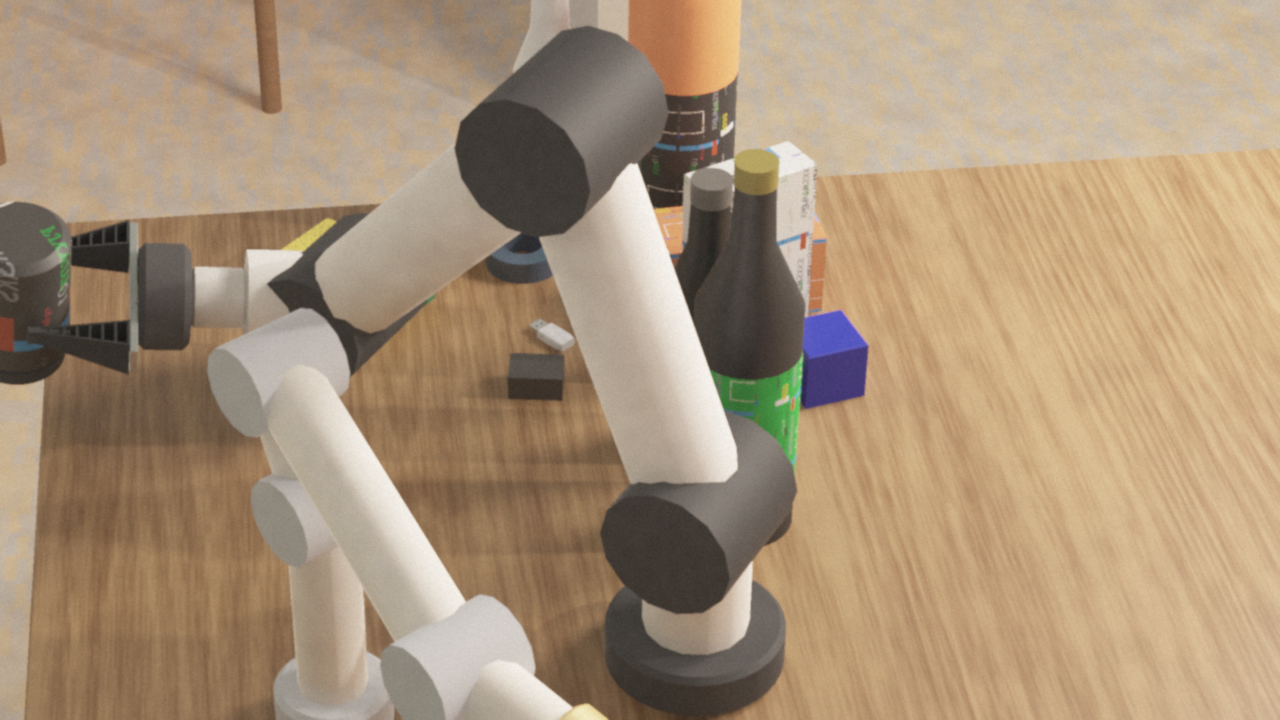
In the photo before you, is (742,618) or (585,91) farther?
(742,618)

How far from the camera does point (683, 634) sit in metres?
1.796

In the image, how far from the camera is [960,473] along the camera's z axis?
202.1cm

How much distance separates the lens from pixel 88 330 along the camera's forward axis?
1.964 metres

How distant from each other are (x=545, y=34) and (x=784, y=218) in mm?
268

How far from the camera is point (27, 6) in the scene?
3.994 meters

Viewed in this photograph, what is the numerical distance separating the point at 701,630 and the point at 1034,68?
224.6 centimetres

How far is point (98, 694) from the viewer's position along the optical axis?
1.817 meters

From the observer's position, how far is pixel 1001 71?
3890 mm

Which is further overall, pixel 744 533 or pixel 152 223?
pixel 152 223

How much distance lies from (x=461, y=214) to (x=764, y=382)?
255 millimetres

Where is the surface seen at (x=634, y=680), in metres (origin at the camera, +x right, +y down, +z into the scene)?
(-0.004, 0.211, 1.806)

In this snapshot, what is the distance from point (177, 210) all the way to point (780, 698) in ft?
6.303

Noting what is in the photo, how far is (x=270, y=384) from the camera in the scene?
64.11 inches

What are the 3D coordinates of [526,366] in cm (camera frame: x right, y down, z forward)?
(-8.6, 0.5, 208.5)

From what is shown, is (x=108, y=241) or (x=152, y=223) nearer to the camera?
(x=108, y=241)

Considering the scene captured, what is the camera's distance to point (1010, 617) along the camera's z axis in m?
1.894
